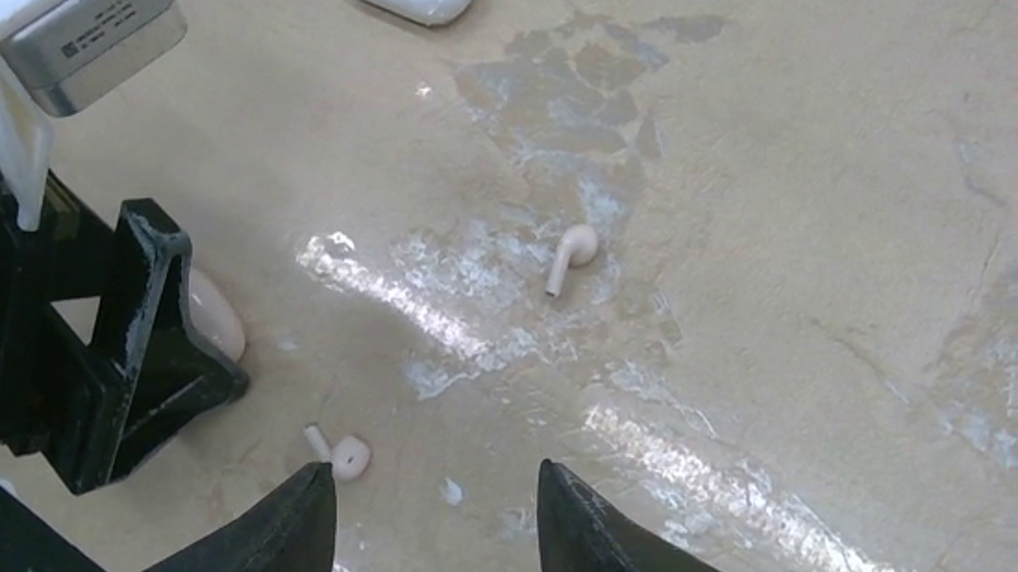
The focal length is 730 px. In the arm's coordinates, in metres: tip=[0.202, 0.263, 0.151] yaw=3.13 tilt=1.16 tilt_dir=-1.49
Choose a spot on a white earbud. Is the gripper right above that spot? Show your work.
White earbud: at (580, 241)
Going straight down, the gripper lands at: (507, 531)
Offset right in the image ≈ 0.033 m
Offset up in the image ≈ 0.108 m
Image right, in the arm's axes = (cos(yaw), sin(yaw)) = (cos(3.13), sin(3.13)) = (-1.000, 0.012)
Image up, in the arm's axes = (-sin(yaw), cos(yaw)) = (-0.012, -1.000)
Move = offset right × image right + offset up × image up = 0.033 × (-1.000, 0.012) + 0.108 × (-0.012, -1.000) = (-0.034, -0.108) m
New position = tip + move = (0.202, 0.263) + (-0.034, -0.108) = (0.168, 0.155) m
Length of the move = √((-0.034)² + (-0.108)²) = 0.113 m
Lined up (within 0.02 m)? 0.113 ≥ 0.02, so no
